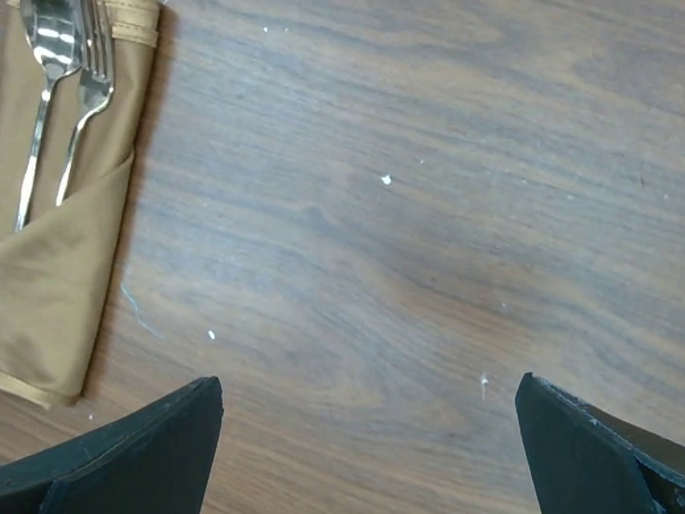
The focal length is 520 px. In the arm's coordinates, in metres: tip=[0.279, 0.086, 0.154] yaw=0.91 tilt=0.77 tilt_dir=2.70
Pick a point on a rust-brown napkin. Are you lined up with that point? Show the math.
Rust-brown napkin: pixel (17, 332)
Where the gripper would land if lowered straight down: (423, 323)
Gap right in the image ~ -0.269 m
Gap up in the image ~ -0.012 m
Image right, in the arm's axes = (cos(yaw), sin(yaw)) = (cos(0.91), sin(0.91)) = (0.614, 0.790)
Image up, in the arm's axes = (-sin(yaw), cos(yaw)) = (-0.790, 0.614)
Move = gap right * image right + gap up * image up = -0.269 * (0.614, 0.790) + (-0.012) * (-0.790, 0.614) = (-0.156, -0.220) m
Target = tip + move = (0.279, 0.086) + (-0.156, -0.220) = (0.123, -0.134) m
Distance to move = sqrt((-0.156)**2 + (-0.220)**2) = 0.270 m
Lined up (within 0.02 m)? 0.270 >= 0.02, so no
